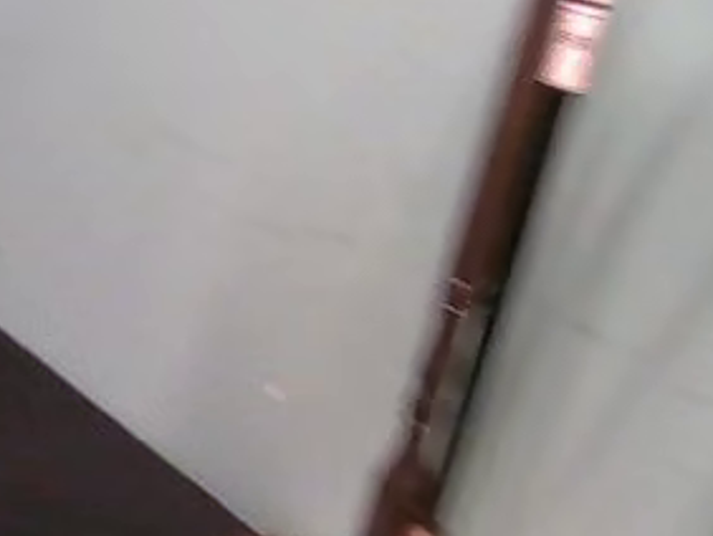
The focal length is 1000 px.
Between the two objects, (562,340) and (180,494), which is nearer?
(562,340)

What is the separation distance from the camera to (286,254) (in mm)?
514

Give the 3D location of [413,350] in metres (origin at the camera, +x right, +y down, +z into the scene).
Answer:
(0.025, 0.038, 0.465)

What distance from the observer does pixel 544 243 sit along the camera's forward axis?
420 mm

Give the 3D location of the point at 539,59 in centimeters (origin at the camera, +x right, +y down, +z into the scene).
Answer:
(4.6, -5.3, 28.0)

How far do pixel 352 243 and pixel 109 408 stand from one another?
23.0 cm

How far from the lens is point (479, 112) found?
440 millimetres

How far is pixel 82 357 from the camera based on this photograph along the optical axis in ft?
2.102

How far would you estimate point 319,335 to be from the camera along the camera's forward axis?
19.76 inches

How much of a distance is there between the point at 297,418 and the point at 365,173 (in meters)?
0.130

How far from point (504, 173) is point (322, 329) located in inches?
8.73

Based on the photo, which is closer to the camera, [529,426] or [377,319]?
[529,426]

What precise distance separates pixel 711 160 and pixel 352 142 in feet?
0.539

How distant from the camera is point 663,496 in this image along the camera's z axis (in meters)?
0.391

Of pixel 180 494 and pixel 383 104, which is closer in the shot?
pixel 383 104

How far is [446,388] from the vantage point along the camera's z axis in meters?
0.315

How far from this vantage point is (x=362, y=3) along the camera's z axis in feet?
1.560

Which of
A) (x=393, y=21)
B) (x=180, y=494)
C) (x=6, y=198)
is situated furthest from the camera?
(x=6, y=198)

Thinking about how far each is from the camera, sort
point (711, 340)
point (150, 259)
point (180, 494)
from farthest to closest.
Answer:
point (150, 259) > point (180, 494) > point (711, 340)

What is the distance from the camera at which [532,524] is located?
42.7 centimetres

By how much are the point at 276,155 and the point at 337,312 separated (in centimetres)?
8.7

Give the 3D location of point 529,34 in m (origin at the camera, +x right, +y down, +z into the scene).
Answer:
(0.044, -0.061, 0.284)

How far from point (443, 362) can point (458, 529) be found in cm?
16.3
